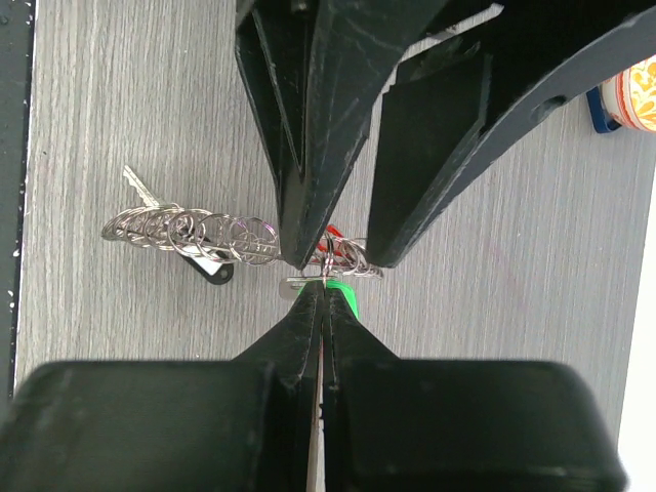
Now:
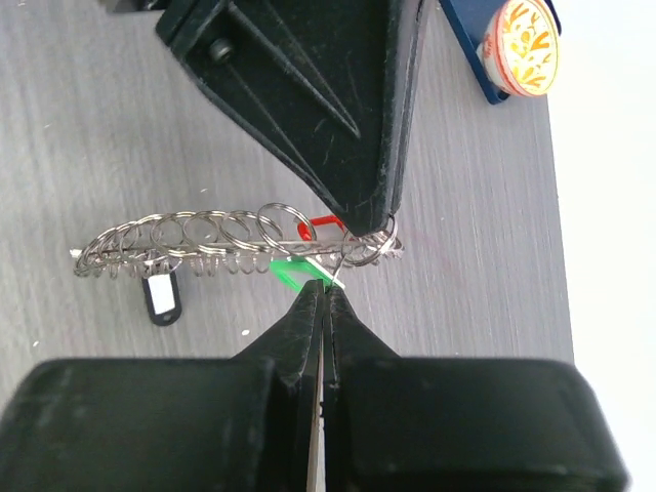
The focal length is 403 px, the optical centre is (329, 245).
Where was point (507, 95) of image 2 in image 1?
[618, 126]
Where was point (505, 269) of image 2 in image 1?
[571, 302]
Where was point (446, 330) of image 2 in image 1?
[496, 345]
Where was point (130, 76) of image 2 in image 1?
hidden
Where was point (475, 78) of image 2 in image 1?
[586, 102]
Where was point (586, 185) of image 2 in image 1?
out of view
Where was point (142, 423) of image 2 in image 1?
on the gripper
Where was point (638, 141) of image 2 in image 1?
out of view
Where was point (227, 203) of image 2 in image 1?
hidden
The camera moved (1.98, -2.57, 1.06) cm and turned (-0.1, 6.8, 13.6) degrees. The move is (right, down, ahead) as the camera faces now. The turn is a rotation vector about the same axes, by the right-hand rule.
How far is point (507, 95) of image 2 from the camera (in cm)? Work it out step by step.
Same point in image 1: (618, 126)
Lens distortion: small
Corrected for the turn = (618, 126) rotated by (0.1, -6.8, -13.6) degrees = (519, 78)
Disparity in y = 78 - 95 = -17 px
Pixels from centre = 78 - 245 = -167 px
Depth = (focal length × move down - pixels from centre × move ahead) / disparity = (403 × (-2.57) - (-167) × 1.06) / (-17) = (-1035.71 - (-177.02)) / (-17) = -858.69 / (-17) = 50.5 cm
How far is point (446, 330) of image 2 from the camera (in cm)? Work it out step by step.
Same point in image 1: (496, 345)
Lens distortion: small
Corrected for the turn = (496, 345) rotated by (0.1, -6.8, -13.6) degrees = (460, 305)
Disparity in y = 305 - 330 = -25 px
Pixels from centre = 305 - 245 = 60 px
Depth = (focal length × move down - pixels from centre × move ahead) / disparity = (403 × (-2.57) - 60 × 1.06) / (-25) = (-1035.71 - 63.6) / (-25) = -1099.31 / (-25) = 44.0 cm
